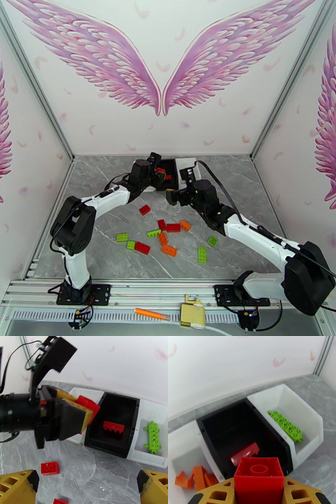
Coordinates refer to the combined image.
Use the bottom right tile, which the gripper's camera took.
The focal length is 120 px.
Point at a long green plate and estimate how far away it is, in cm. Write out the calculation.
Position in the image: (286, 425)
Edge pixels: (274, 410), (302, 441)
Size in pixels = √((302 - 274)² + (441 - 410)²) = 42 px
True size ≈ 11.0 cm
Distance = focal length · true size / size in pixels = 120 · 11.0 / 42 = 31.4 cm
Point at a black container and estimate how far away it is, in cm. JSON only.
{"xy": [233, 427], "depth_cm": 29.5}
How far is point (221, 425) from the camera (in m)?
0.259
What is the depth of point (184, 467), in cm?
22.2
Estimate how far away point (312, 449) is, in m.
0.253
